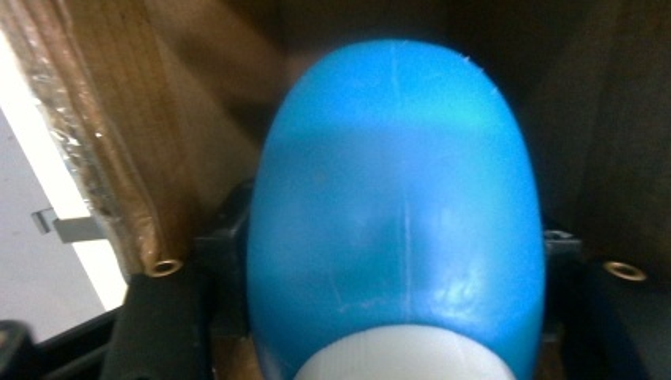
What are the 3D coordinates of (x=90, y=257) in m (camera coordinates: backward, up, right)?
(-0.288, -0.056, -0.207)

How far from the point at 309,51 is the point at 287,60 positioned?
0.046ft

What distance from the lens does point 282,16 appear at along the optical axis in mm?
185

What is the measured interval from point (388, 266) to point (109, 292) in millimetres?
328

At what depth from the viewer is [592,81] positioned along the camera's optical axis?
0.089 meters

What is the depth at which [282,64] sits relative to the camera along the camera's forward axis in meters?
0.183

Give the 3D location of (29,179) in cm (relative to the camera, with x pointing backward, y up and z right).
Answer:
(-28.9, 0.9, -26.0)

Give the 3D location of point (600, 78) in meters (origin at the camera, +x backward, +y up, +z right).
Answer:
(-0.086, 0.028, 0.067)

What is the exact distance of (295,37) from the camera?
7.50 inches

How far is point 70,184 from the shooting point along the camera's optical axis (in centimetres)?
25.9

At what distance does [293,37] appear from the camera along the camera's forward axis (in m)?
0.190

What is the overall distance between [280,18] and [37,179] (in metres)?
0.258

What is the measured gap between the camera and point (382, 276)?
62 mm

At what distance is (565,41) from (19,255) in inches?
17.39

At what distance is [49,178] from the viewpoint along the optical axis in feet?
0.850

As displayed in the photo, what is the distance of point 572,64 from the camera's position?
96 mm
